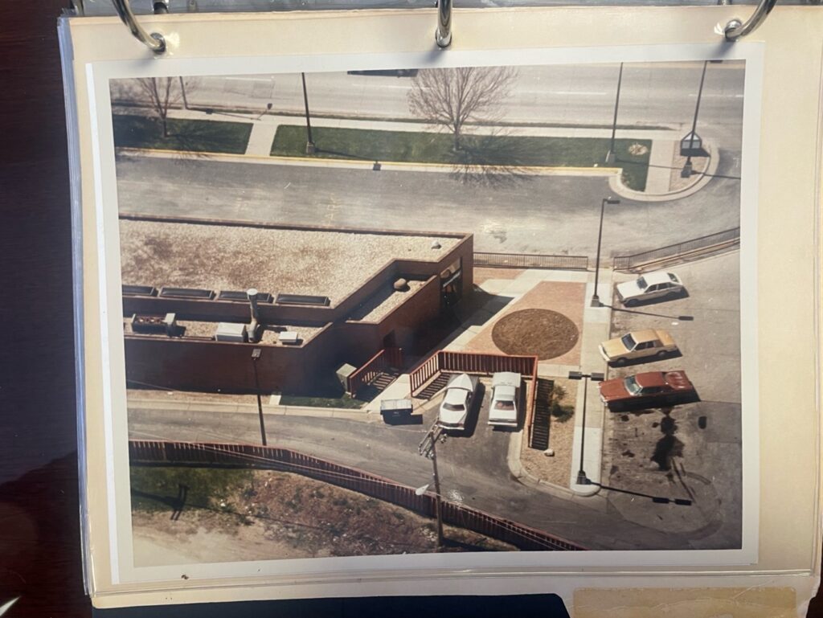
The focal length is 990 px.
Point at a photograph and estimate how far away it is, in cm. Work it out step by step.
Pixel: (435, 308)
Edge pixels: (118, 317), (741, 298)
Apparent size = sqrt((741 - 118)^2 + (317 - 298)^2) = 623 px
True size: about 24.2 cm
Depth = focal length * true size / apparent size = 990 * 24.2 / 623 = 38.5 cm
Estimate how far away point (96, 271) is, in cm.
38.5
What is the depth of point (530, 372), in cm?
38.6
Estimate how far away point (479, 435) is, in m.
0.386
